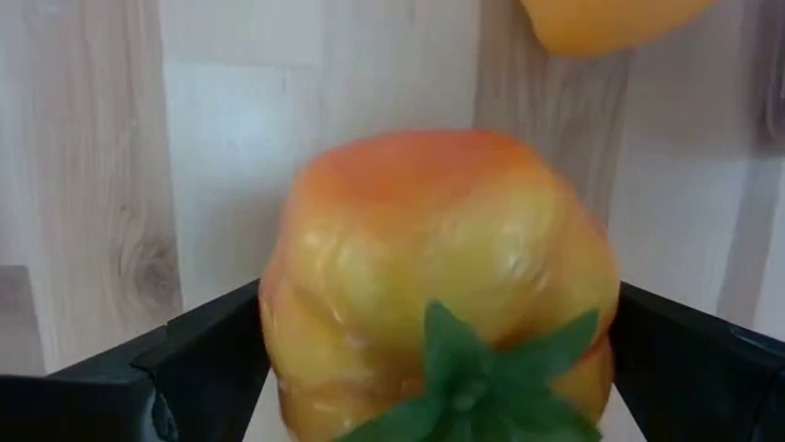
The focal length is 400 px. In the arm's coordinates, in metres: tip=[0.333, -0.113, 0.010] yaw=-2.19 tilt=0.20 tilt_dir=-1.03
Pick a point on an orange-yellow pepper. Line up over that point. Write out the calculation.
Orange-yellow pepper: pixel (443, 289)
Where the gripper would land: (433, 294)
Offset right in the image ≈ -0.005 m (measured in the arm's xy plane; from this camera angle, the point appears right of the landing spot)
Offset up in the image ≈ 0.016 m
Image right, in the arm's axes = (cos(yaw), sin(yaw)) = (cos(-2.19), sin(-2.19)) = (-0.580, -0.814)
Image up, in the arm's axes = (-sin(yaw), cos(yaw)) = (0.814, -0.580)
Move = offset right × image right + offset up × image up = -0.005 × (-0.580, -0.814) + 0.016 × (0.814, -0.580) = (0.016, -0.005) m
New position = tip + move = (0.333, -0.113) + (0.016, -0.005) = (0.349, -0.118) m
Length of the move = √(0.016² + (-0.005)²) = 0.017 m
Already lined up (within 0.02 m)? 0.017 < 0.02, so yes
